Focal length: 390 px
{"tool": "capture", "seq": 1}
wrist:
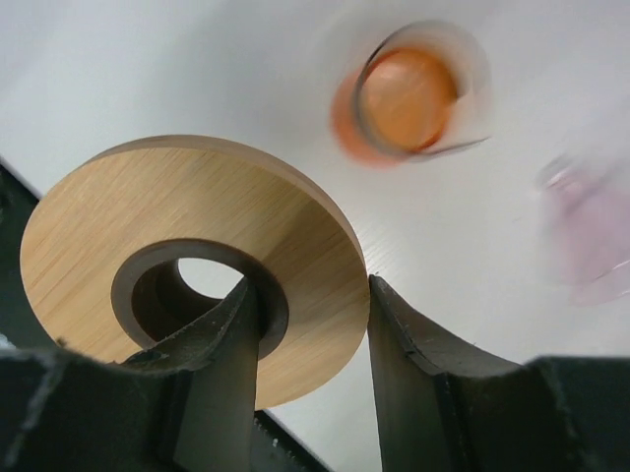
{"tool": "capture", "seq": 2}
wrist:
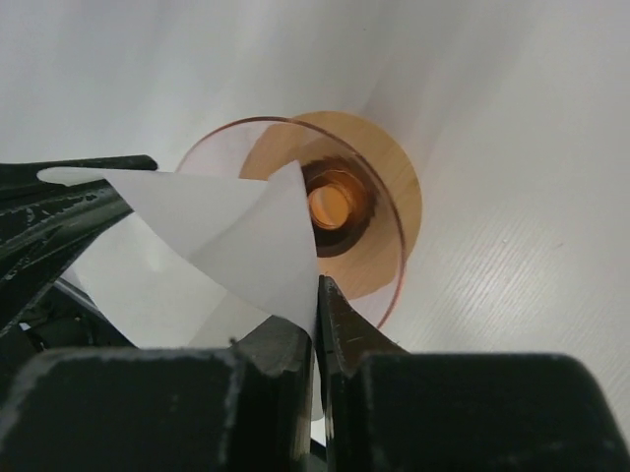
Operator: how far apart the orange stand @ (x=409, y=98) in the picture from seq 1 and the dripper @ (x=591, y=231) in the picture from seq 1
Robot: The distance is about 26.4 centimetres.
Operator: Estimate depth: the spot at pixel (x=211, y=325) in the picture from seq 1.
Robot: Roughly 9.2 centimetres from the viewpoint.
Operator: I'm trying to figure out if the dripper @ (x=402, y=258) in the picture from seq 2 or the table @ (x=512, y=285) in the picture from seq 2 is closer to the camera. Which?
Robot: The dripper is the nearer one.
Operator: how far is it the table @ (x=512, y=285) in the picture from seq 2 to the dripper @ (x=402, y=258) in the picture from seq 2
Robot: Somewhere around 17.2 centimetres.
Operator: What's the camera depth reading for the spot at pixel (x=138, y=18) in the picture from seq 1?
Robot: It's about 32.3 centimetres away.
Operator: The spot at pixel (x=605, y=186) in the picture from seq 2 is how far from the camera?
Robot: Roughly 32.0 centimetres.
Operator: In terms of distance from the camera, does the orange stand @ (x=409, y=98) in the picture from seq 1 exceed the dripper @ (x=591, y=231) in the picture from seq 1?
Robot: no
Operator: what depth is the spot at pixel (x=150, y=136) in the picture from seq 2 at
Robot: Approximately 43.6 centimetres.
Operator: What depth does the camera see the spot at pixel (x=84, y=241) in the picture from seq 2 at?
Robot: It's roughly 14.6 centimetres from the lens.
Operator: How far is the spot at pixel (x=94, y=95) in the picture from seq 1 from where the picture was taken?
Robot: The depth is 33.2 centimetres.
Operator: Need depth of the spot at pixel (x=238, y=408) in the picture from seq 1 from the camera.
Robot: Looks like 8.7 centimetres.
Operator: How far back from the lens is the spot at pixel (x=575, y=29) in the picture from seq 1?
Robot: About 32.4 centimetres.
